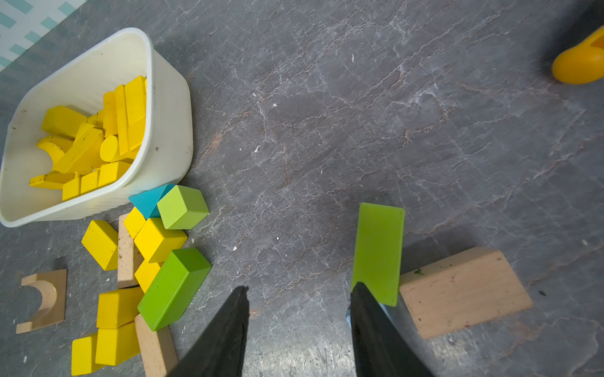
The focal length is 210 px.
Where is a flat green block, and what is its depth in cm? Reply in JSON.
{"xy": [378, 251], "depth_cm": 14.1}
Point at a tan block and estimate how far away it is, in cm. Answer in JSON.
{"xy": [464, 291], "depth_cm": 12.2}
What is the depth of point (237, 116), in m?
0.236
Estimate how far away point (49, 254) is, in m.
0.308
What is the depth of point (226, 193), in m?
0.223
